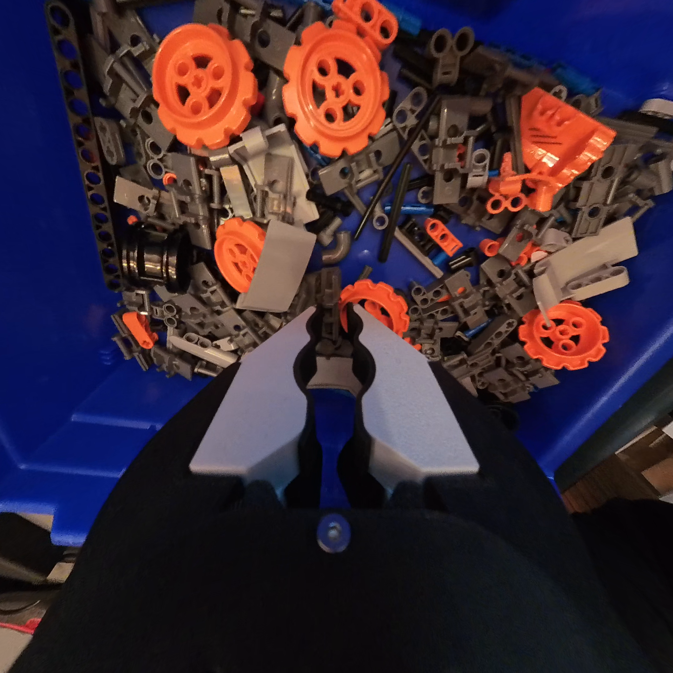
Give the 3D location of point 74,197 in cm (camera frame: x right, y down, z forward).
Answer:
(-11.0, -5.9, 11.9)

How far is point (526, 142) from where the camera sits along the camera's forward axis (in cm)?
12.6

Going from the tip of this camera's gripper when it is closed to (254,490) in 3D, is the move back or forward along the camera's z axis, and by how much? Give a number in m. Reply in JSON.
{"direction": "back", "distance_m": 0.093}

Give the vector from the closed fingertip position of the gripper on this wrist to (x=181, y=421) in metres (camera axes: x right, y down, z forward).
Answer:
(-0.041, 0.038, -0.078)

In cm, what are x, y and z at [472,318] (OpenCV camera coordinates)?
(7.9, -1.0, 16.5)

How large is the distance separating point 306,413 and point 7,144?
0.131 meters

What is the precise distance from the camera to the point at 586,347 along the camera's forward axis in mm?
148

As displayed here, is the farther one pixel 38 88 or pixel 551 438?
pixel 551 438

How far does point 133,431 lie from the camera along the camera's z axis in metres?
0.145

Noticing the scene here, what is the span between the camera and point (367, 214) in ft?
0.450

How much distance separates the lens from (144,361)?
0.556 feet

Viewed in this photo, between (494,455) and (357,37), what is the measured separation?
0.137 meters

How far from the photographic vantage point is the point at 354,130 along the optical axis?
10.8 cm

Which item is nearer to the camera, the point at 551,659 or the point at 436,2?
the point at 551,659

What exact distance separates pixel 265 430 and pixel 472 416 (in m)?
0.055

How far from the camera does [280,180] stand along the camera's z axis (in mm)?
123

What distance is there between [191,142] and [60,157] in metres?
0.053

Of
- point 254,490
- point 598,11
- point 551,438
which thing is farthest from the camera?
point 551,438

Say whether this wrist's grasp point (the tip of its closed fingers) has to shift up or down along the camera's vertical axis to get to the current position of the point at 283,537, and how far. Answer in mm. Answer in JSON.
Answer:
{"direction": "down", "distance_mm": 50}

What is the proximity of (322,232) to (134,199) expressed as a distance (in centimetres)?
8.5

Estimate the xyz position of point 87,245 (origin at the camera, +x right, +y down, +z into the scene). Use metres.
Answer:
(-0.115, -0.042, 0.131)

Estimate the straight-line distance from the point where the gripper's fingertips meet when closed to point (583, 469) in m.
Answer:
0.262

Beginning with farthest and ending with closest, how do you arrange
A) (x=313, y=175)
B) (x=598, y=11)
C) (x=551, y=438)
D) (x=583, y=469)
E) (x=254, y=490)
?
(x=583, y=469), (x=551, y=438), (x=313, y=175), (x=598, y=11), (x=254, y=490)

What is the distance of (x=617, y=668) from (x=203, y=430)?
0.082 metres

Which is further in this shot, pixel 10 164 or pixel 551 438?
pixel 551 438

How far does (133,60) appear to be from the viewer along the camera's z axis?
0.354 ft

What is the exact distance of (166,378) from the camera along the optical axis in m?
0.173
